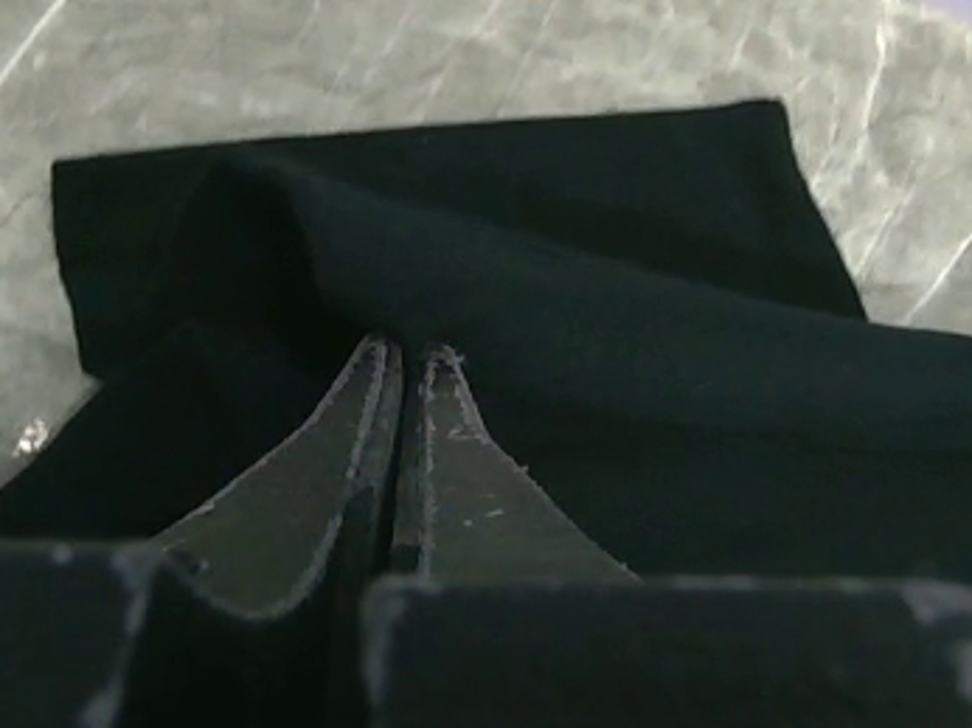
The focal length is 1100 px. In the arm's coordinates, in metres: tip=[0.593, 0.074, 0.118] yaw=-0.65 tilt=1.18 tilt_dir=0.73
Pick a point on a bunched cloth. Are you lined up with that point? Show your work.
Bunched cloth: pixel (827, 397)
Going straight down, the gripper lands at: (256, 414)
Offset right in the image ≈ 0.142 m
Offset up in the image ≈ 0.011 m
Image right, in the arm's axes = (cos(yaw), sin(yaw)) = (cos(-0.65), sin(-0.65)) = (0.796, -0.605)
Image up, in the arm's axes = (-sin(yaw), cos(yaw)) = (0.605, 0.796)
Move = offset right × image right + offset up × image up = 0.142 × (0.796, -0.605) + 0.011 × (0.605, 0.796) = (0.120, -0.077) m
Target = tip + move = (0.593, 0.074) + (0.120, -0.077) = (0.713, -0.003) m
Distance to move = √(0.120² + (-0.077)²) = 0.143 m
Lined up (within 0.02 m)? 0.143 ≥ 0.02, so no
